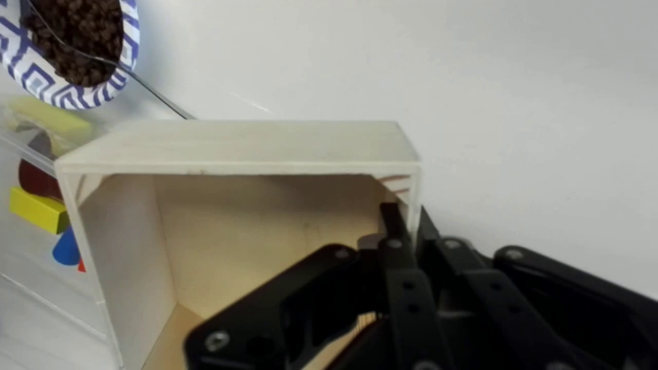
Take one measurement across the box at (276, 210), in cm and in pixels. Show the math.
Actual span ≈ 13.8 cm
Edges: (87, 268), (420, 167)
Apparent span = √((420 − 87)² + (268 − 167)²) = 348 px
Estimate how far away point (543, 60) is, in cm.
26.2
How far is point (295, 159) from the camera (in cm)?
13.8
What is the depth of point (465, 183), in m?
0.303
